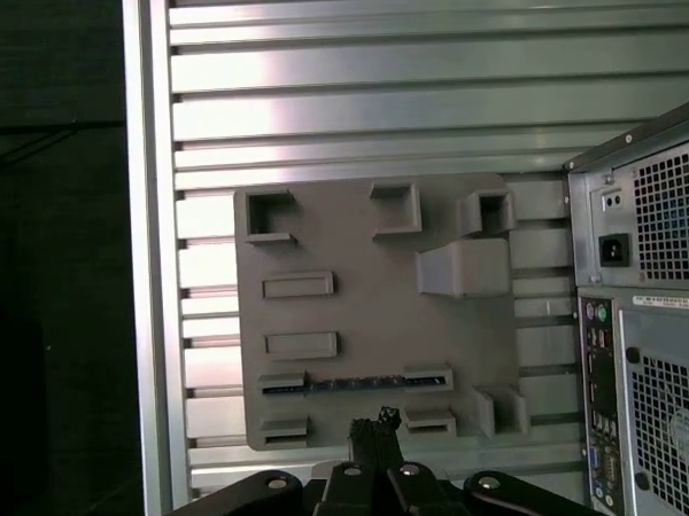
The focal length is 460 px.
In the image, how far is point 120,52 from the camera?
119.1 centimetres

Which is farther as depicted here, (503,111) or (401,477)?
(503,111)

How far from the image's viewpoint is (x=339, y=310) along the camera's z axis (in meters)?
0.36

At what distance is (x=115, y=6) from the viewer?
1.20 metres

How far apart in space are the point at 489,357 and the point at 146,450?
0.28 m

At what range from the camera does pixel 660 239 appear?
28.7cm

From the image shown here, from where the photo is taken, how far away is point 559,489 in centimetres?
36.2

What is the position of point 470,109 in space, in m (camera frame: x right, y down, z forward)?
(0.103, -0.122, 0.373)

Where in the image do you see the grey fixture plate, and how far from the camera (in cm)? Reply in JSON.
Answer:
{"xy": [356, 313], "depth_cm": 35.8}

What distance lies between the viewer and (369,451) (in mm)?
142

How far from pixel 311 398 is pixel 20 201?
1.20 meters

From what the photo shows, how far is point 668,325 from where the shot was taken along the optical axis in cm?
26.2

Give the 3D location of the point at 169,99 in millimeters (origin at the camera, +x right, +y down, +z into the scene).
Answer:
(-143, -130, 370)

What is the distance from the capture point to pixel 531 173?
1.228 feet

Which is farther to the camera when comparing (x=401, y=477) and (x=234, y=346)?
(x=234, y=346)

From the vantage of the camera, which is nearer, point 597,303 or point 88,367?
point 597,303

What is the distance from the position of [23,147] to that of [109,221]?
266 millimetres

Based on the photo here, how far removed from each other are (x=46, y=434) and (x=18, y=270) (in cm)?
43.2
